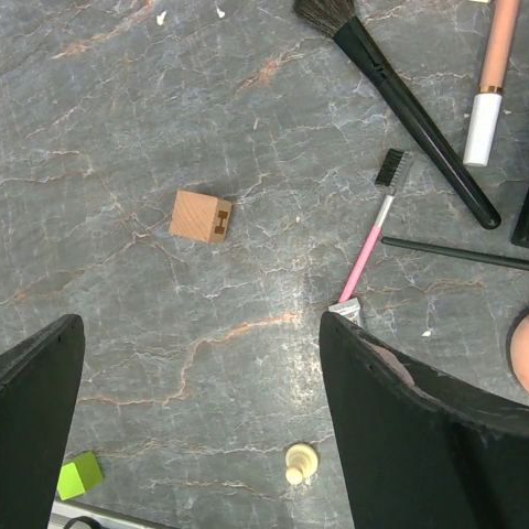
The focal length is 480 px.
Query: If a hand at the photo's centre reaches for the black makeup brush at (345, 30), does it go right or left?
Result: Right.
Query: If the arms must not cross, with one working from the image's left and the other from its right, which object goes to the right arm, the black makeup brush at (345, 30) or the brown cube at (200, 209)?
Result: The black makeup brush.
